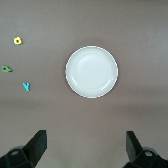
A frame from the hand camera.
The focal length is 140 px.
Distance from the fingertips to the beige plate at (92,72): 386 millimetres.
